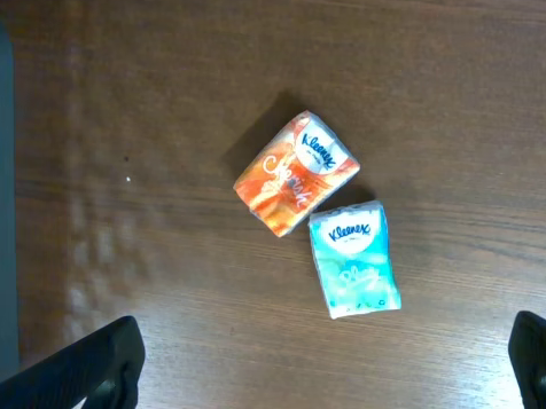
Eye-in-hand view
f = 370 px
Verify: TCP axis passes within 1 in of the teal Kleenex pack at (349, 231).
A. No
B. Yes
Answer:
A
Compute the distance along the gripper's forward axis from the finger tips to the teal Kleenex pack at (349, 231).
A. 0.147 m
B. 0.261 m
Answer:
A
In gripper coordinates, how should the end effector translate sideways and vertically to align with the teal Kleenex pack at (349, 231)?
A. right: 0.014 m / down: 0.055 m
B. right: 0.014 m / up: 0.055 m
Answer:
A
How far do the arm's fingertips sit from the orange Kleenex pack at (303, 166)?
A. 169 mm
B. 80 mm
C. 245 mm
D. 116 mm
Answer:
A
